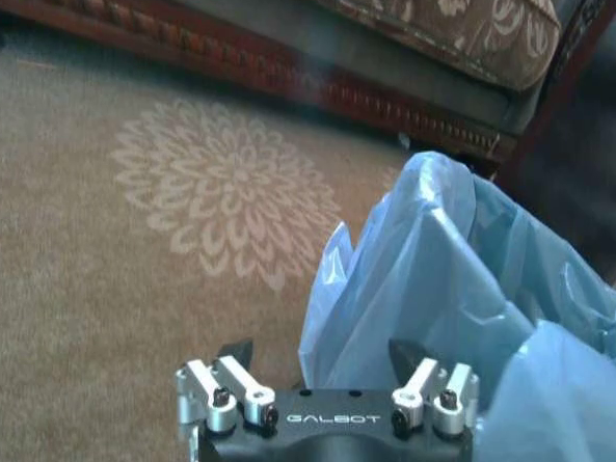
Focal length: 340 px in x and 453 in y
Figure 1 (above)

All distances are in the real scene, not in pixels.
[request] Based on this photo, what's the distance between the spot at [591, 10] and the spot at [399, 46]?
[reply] 72 centimetres
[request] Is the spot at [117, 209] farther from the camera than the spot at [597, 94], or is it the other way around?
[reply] the spot at [597, 94]
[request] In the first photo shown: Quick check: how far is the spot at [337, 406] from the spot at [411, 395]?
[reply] 3 centimetres
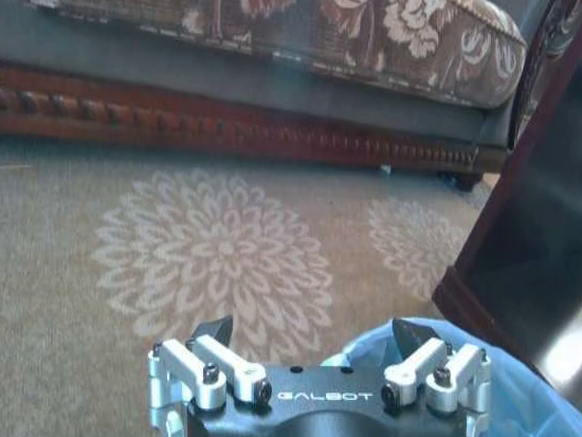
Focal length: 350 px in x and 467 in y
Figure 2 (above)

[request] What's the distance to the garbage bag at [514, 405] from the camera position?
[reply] 25 centimetres
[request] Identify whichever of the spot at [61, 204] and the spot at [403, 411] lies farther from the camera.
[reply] the spot at [61, 204]
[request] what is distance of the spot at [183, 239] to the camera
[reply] 65 centimetres
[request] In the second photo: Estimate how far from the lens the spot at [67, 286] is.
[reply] 51 centimetres
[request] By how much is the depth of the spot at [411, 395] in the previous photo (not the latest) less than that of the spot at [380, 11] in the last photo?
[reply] 57 centimetres
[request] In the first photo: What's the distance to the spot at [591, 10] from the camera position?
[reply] 108 centimetres
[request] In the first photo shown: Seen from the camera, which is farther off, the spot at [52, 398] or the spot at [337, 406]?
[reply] the spot at [52, 398]
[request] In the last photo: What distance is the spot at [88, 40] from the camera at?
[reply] 56 centimetres
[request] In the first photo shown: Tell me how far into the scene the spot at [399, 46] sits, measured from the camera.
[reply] 86 centimetres
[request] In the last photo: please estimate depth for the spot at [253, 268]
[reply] 67 centimetres
